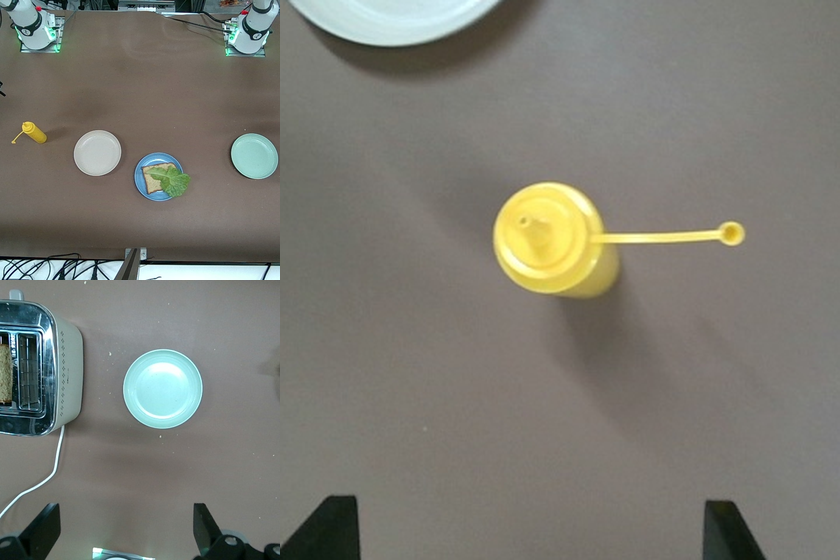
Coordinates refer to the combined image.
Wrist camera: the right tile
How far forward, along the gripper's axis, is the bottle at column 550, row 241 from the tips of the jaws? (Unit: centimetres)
Looks like 8.8cm.
